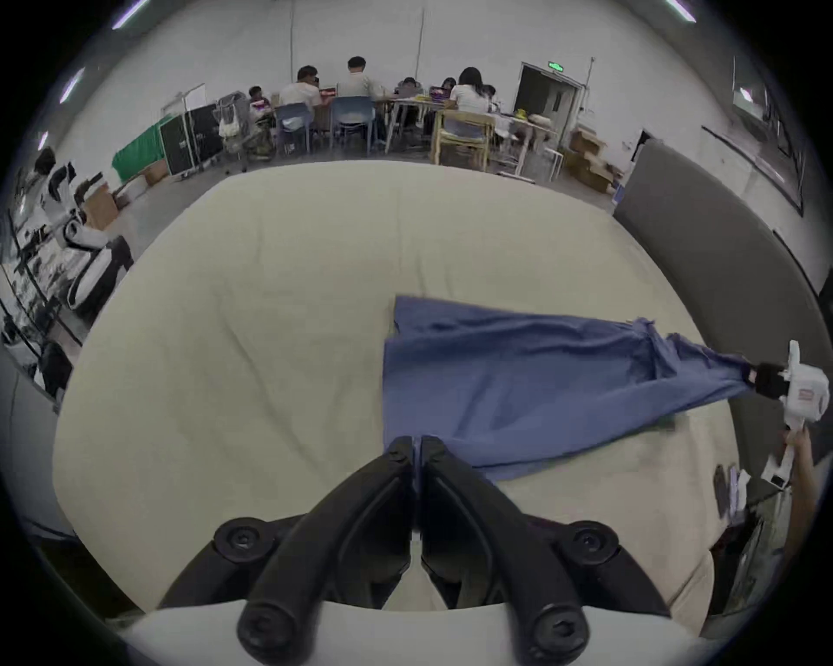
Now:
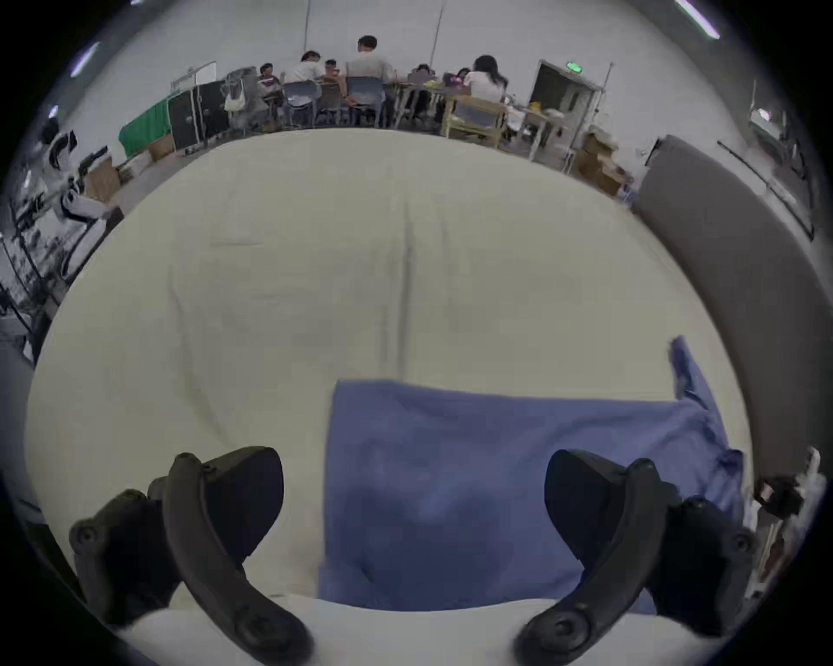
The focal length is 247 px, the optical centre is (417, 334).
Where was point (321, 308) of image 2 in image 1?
[365, 332]
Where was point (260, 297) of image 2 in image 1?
[310, 322]
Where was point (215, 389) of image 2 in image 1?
[285, 398]
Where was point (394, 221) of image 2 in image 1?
[408, 254]
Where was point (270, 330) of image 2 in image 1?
[326, 350]
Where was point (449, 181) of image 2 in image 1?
[448, 210]
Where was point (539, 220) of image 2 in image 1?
[525, 244]
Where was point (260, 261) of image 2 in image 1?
[301, 290]
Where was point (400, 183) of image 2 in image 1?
[406, 214]
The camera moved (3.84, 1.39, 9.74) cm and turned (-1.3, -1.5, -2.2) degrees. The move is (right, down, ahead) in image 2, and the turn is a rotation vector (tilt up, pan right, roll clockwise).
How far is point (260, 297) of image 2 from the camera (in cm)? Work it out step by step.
Match in image 1: (310, 322)
Lens distortion: too large to triangulate
Estimated depth: about 26.0 cm
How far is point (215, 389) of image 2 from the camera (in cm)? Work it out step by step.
Match in image 1: (285, 398)
Lens distortion: too large to triangulate
Estimated depth: about 18.9 cm
